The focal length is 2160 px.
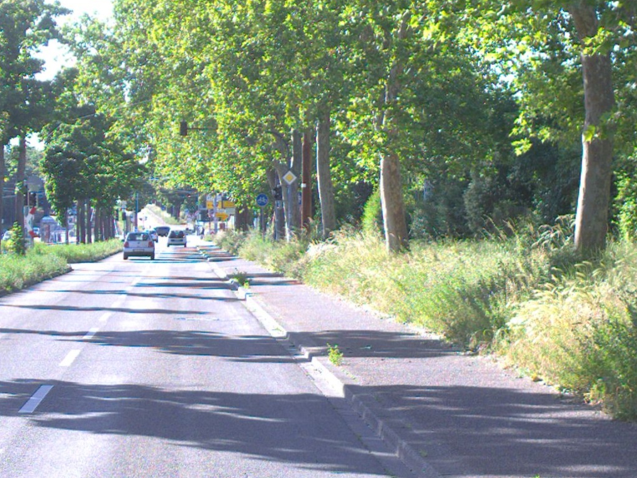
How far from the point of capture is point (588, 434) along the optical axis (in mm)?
14476

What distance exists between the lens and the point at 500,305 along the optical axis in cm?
2330

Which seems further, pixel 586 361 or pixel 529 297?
pixel 529 297

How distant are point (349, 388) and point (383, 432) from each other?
3.60m

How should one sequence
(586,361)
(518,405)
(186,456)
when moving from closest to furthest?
(186,456), (518,405), (586,361)

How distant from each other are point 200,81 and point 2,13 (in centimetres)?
1494

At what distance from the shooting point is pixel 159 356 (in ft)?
80.0

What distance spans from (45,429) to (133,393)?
3.24 m

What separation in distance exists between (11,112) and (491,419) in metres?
40.9

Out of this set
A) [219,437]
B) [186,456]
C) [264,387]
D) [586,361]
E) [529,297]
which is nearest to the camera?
[186,456]

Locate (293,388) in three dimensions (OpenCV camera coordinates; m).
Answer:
(-0.23, 1.38, 20.13)

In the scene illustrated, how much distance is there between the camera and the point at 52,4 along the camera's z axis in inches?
2593

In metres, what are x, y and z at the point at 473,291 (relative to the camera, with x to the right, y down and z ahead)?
(1.93, 0.65, 26.95)

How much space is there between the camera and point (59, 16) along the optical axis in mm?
74134

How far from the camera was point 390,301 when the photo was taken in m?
34.7

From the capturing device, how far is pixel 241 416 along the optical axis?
1735cm

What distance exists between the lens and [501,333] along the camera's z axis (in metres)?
23.9

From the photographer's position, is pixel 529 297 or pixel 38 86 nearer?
pixel 529 297

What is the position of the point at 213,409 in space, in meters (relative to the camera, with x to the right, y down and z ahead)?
(-0.87, 1.40, 17.90)

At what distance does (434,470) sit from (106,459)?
216cm

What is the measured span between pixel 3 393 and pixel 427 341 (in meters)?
7.61

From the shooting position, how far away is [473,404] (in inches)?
675

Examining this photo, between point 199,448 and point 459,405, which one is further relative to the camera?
point 459,405
